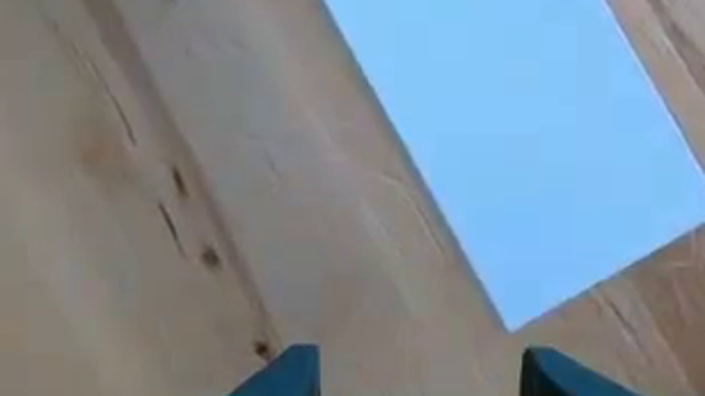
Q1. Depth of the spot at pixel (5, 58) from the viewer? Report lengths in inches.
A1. 7.7 in

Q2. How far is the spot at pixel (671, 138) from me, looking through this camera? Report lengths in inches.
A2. 7.7 in

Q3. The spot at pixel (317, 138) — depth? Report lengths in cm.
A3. 19.4 cm

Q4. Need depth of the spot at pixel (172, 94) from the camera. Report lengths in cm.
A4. 19.4 cm

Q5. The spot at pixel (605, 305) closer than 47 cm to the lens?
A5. yes

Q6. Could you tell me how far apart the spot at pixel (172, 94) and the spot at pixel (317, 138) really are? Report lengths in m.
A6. 0.039 m

